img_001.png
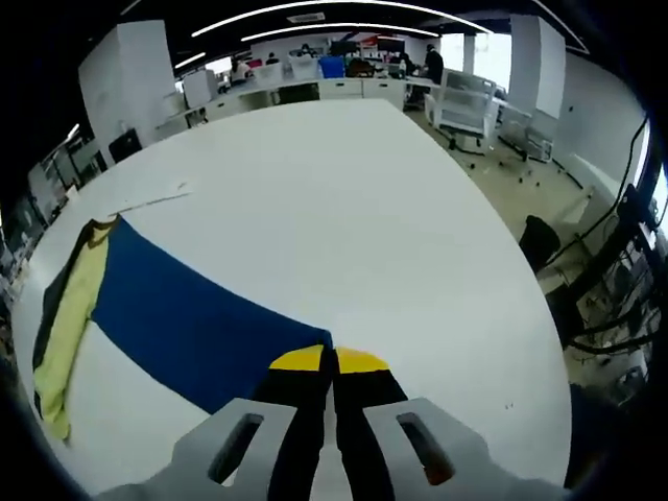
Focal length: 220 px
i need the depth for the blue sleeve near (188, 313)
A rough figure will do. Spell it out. six inches
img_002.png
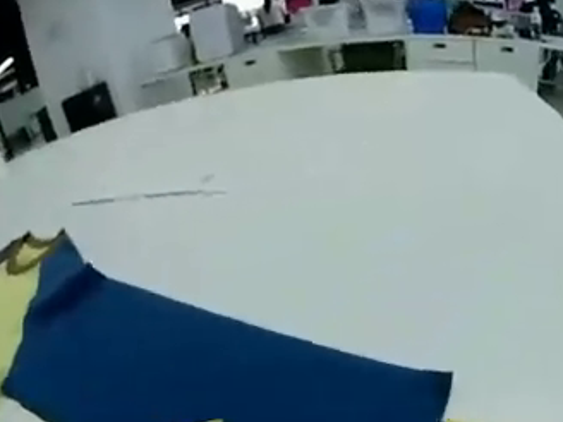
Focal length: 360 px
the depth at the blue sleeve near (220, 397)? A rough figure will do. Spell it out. seven inches
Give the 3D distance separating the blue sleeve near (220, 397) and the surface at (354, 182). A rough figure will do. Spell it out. ten inches
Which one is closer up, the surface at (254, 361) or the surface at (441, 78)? the surface at (254, 361)
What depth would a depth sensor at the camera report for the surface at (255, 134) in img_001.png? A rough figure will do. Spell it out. nineteen inches
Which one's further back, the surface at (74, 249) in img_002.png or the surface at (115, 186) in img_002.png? the surface at (115, 186) in img_002.png
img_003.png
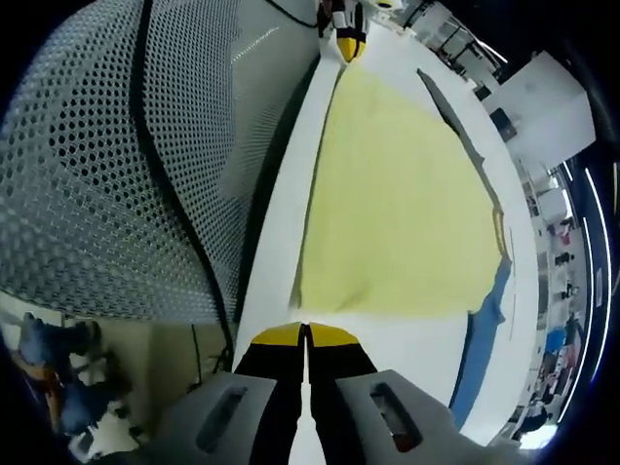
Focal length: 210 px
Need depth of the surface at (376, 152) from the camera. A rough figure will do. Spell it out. eight inches
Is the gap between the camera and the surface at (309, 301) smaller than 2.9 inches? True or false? false
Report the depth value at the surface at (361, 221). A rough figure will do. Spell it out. seven inches
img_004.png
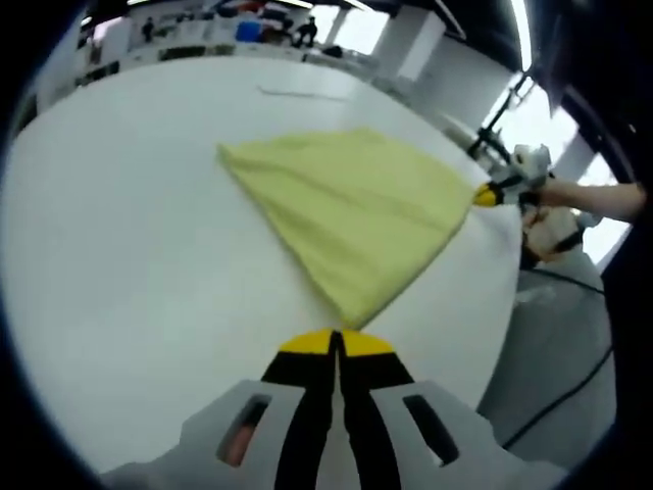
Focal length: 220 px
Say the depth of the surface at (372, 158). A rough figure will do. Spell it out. eleven inches
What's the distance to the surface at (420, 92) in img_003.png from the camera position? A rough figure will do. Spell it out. fourteen inches
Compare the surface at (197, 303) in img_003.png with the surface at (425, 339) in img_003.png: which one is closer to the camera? the surface at (197, 303) in img_003.png
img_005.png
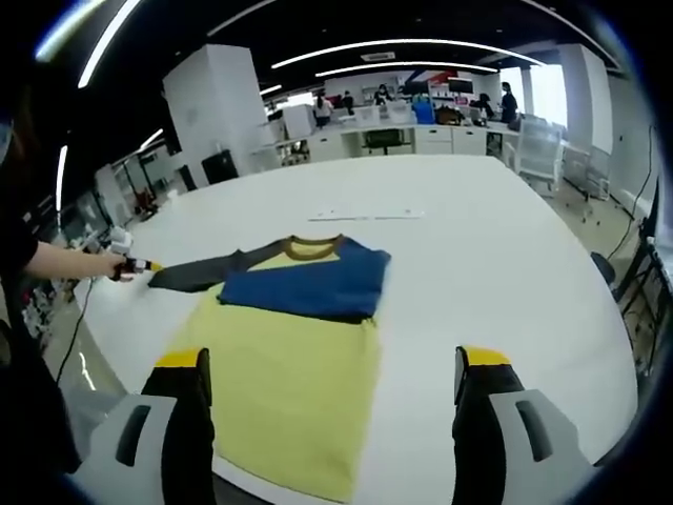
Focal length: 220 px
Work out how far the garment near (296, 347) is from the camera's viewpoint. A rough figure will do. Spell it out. eleven inches
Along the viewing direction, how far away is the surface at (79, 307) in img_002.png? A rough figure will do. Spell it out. eleven inches
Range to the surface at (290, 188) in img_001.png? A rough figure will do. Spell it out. eleven inches
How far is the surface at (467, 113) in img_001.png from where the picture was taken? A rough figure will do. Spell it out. forty-nine inches
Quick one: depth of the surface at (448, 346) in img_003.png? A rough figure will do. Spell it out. seven inches
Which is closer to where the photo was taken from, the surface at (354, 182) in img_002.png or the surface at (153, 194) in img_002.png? the surface at (354, 182) in img_002.png
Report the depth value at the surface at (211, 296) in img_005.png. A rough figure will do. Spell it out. sixteen inches
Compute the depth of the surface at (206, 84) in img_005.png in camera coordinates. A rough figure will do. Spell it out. seventy-six inches
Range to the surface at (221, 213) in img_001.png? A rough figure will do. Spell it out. ten inches
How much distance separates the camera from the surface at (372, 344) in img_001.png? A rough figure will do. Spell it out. six inches
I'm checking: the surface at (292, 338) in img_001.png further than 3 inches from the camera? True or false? true
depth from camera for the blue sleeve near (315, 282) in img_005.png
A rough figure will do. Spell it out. fifteen inches
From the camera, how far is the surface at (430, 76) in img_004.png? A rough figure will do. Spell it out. one hundred forty-four inches
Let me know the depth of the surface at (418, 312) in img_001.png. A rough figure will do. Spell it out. six inches
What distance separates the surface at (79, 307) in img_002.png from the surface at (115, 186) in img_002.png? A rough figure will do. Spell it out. twelve inches
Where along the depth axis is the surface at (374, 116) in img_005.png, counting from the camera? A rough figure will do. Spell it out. seventy-nine inches
